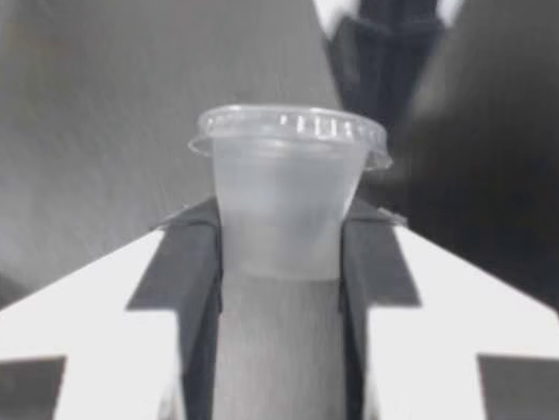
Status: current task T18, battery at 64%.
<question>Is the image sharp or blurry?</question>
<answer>Somewhat blurry</answer>
<question>Farther one, point x=95, y=23 or the cup near x=281, y=204?</question>
<answer>point x=95, y=23</answer>
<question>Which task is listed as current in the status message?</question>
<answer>T18</answer>
<question>Tell me how far into the scene point x=98, y=210 sits, measured from the camera. Use m.</question>
<answer>0.287</answer>
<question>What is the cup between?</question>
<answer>The two gripper fingers</answer>
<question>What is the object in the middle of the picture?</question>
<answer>It is a small translucent plastic cup with a clear lid.</answer>
